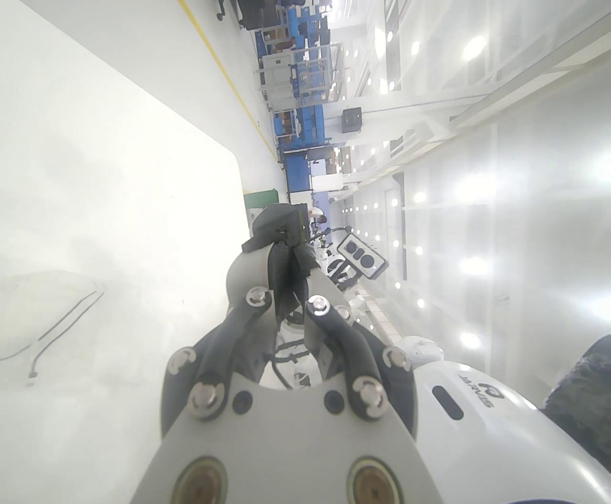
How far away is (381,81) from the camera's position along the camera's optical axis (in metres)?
5.04

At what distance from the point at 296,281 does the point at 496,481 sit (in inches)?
16.73

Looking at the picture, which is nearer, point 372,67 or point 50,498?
point 50,498

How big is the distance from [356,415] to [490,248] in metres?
5.35

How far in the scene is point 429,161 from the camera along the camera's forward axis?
16.669 ft

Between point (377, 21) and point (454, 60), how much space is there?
6.445 ft

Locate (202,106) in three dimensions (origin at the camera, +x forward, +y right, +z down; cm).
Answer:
(199.9, -85.6, -135.1)

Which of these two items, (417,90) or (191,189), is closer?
(191,189)

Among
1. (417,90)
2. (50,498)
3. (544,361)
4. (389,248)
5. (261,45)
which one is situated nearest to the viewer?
(50,498)

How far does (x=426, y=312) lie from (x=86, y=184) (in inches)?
256.55

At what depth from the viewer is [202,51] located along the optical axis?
81.88 inches

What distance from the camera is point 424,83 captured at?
15.106ft

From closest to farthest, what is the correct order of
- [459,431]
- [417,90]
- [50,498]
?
1. [50,498]
2. [459,431]
3. [417,90]

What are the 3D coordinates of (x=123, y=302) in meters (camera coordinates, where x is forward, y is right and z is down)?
(0.293, -0.234, 0.071)

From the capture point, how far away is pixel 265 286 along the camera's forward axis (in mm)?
107

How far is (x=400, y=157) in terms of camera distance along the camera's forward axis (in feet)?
17.71

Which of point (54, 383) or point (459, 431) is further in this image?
point (459, 431)

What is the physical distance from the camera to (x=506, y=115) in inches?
143.83

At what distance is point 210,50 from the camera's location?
2.23 metres

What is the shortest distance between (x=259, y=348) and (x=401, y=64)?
22.767 feet

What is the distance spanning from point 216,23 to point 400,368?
3.69 m

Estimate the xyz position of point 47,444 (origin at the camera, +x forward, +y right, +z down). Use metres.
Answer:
(0.201, -0.232, 0.183)

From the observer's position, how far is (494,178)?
383.5 cm
